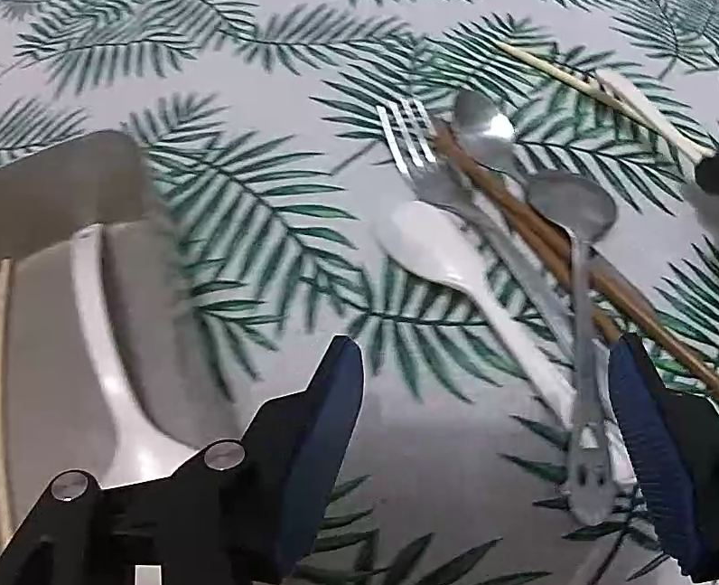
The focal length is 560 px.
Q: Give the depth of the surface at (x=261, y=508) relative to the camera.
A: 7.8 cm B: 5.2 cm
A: A
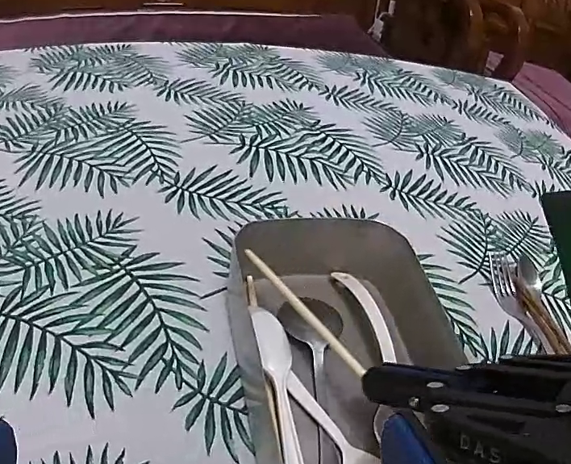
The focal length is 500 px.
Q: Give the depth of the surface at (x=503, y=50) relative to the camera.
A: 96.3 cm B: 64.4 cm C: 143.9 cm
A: A
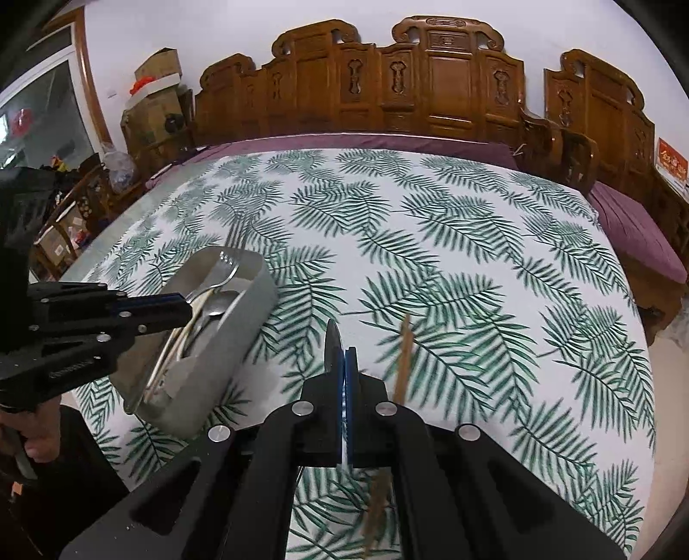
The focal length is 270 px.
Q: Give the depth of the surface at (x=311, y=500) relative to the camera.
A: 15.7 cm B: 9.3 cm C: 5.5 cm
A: A
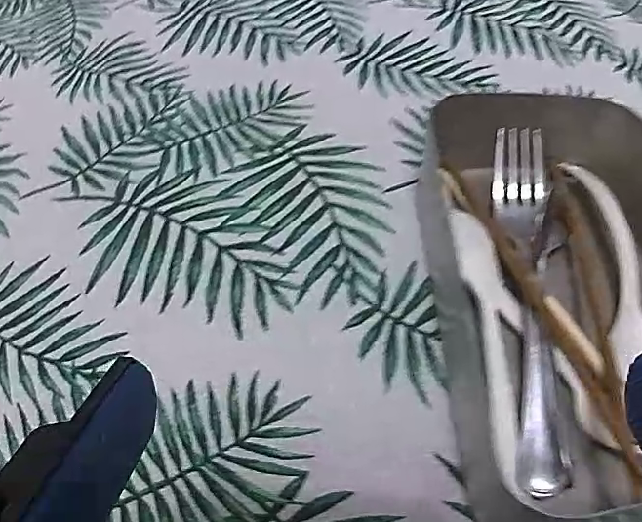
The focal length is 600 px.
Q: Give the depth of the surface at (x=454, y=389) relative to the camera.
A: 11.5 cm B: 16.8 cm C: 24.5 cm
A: C
